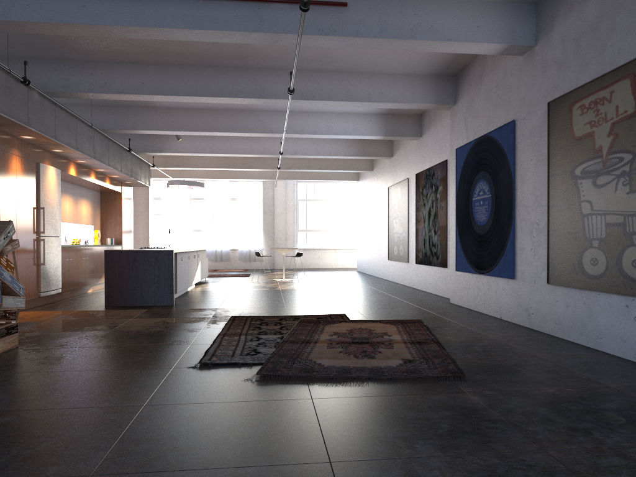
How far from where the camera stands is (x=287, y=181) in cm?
2341

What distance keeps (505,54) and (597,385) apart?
15.0 feet

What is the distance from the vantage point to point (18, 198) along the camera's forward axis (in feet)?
28.1

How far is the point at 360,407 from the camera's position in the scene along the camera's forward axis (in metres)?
3.57

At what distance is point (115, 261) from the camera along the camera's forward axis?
9381 mm

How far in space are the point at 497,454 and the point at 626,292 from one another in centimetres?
296

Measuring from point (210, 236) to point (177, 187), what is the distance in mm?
7441

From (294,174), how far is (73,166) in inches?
410

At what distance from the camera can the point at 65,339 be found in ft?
20.1

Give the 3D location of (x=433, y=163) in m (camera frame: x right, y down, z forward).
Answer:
(1.94, -1.84, 11.57)

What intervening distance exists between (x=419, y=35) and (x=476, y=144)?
256cm

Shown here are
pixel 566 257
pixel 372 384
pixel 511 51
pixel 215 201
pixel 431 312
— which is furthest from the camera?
pixel 215 201

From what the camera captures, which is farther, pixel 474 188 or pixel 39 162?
pixel 39 162

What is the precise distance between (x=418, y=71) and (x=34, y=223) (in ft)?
22.7

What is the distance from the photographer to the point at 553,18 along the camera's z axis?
248 inches

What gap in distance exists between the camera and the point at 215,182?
2303 cm

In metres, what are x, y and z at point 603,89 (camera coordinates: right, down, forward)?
(2.54, -1.56, 5.34)

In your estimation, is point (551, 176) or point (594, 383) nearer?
point (594, 383)

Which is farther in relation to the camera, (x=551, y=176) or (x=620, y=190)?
(x=551, y=176)

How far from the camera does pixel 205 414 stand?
3.42 meters

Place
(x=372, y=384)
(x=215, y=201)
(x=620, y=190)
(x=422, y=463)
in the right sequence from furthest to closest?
(x=215, y=201) → (x=620, y=190) → (x=372, y=384) → (x=422, y=463)

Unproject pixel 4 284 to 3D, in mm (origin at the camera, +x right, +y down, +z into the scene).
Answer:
(-3416, 347, 5570)

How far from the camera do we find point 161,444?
9.54ft
